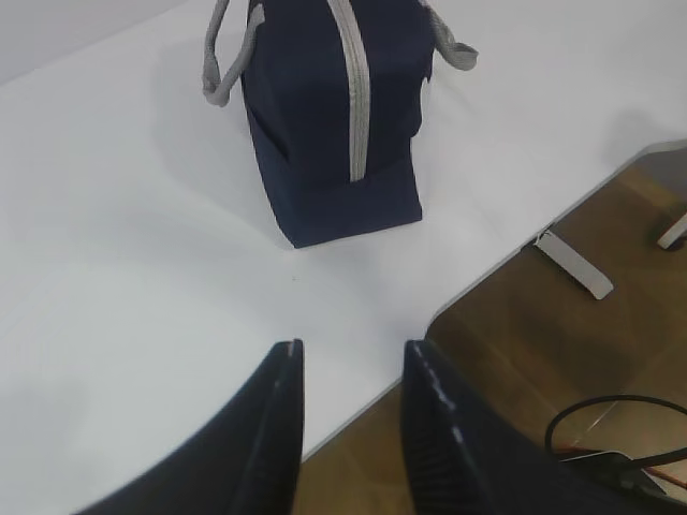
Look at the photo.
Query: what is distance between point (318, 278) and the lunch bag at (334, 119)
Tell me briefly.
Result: About 176 mm apart.
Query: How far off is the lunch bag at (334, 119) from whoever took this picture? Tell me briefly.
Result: It's roughly 388 mm from the lens.
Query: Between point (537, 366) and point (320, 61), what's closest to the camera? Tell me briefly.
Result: Looks like point (320, 61).
